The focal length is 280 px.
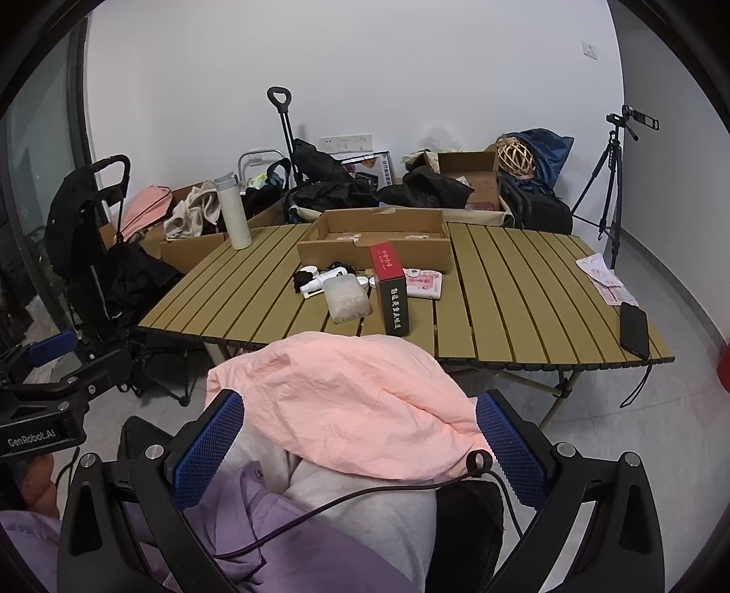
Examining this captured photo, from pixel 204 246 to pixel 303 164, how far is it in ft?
1.71

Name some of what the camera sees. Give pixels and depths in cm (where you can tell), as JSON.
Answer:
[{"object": "frosted plastic container", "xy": [346, 299], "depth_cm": 44.3}, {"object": "black phone", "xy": [634, 329]}, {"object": "pink packet", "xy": [421, 283], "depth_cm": 49.8}, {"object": "white bottle", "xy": [321, 281], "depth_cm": 52.3}, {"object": "slatted wooden table", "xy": [510, 292], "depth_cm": 48.0}, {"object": "red box", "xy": [390, 287], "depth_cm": 35.8}]

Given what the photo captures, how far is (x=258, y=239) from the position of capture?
80.2 cm

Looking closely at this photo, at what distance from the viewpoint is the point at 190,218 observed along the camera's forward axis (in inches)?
36.55

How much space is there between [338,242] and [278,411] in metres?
0.38

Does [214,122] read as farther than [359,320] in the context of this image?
Yes

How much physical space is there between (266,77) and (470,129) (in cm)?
101.8

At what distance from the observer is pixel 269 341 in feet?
1.42

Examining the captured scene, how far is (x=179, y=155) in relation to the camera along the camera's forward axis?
1.27m

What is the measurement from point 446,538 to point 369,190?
4.116 ft

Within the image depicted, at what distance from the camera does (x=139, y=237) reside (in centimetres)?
109.4

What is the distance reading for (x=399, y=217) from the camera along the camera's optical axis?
27.40 inches

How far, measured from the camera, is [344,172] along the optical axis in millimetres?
1070

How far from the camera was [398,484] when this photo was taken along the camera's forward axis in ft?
0.72

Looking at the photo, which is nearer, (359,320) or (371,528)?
(371,528)

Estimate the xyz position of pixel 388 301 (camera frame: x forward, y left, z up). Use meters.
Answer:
(0.372, -0.039, 0.010)

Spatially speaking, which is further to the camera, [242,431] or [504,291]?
[504,291]

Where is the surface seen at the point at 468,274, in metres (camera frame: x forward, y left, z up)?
(0.540, -0.223, 0.071)
